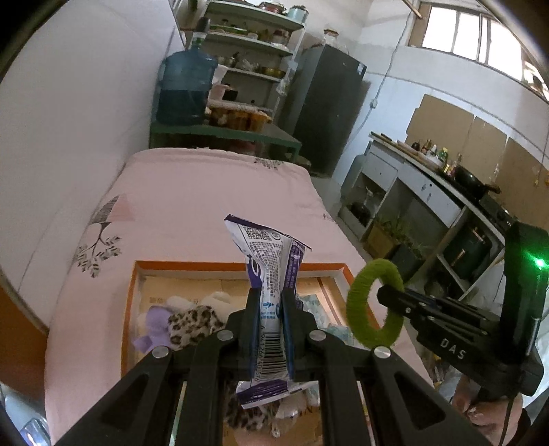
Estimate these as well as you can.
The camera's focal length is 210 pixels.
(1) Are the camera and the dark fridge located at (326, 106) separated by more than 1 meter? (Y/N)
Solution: Y
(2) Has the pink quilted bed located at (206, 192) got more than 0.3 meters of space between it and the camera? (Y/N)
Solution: Y
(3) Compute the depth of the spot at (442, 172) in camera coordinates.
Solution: around 0.822 meters
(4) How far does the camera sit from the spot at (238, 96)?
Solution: around 1.808 meters
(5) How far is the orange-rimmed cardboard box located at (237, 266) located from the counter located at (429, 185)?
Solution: around 1.198 meters
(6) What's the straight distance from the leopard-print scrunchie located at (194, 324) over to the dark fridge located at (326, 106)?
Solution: around 2.274 meters
